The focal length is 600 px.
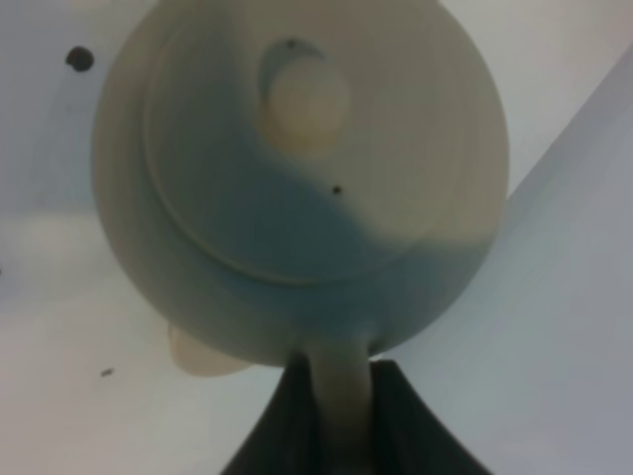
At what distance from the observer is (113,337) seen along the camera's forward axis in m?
0.31

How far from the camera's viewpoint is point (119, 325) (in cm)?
30.2

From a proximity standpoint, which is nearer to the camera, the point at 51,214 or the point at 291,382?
the point at 291,382

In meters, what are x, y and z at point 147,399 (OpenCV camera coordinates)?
(-0.104, 0.098, 0.368)

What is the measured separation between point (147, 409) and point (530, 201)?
316mm

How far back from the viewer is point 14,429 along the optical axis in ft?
1.03

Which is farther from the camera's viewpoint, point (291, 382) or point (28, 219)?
point (28, 219)

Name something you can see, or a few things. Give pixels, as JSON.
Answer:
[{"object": "brown teapot", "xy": [297, 179]}]

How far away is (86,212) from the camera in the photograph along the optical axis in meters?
0.24

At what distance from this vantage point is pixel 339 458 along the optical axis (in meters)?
0.10

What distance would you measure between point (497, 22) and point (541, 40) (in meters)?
0.05

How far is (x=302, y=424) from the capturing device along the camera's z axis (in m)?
0.09

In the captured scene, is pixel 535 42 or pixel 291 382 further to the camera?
pixel 535 42

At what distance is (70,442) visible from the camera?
35.2cm

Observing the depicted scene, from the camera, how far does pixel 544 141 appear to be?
0.42 meters

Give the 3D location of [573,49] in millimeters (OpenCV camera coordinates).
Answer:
(151, -112, 361)

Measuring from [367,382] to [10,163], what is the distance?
0.16 meters
